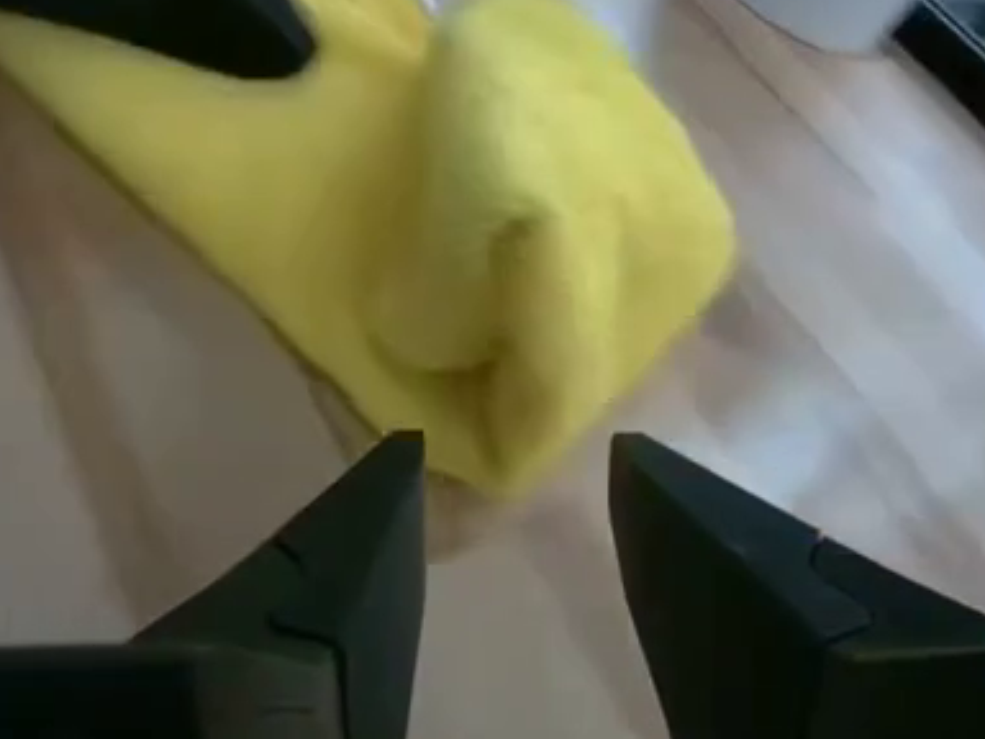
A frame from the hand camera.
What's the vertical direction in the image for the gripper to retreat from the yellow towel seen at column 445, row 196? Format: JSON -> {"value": "down"}
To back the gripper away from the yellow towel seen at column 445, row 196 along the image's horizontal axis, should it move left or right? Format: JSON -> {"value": "right"}
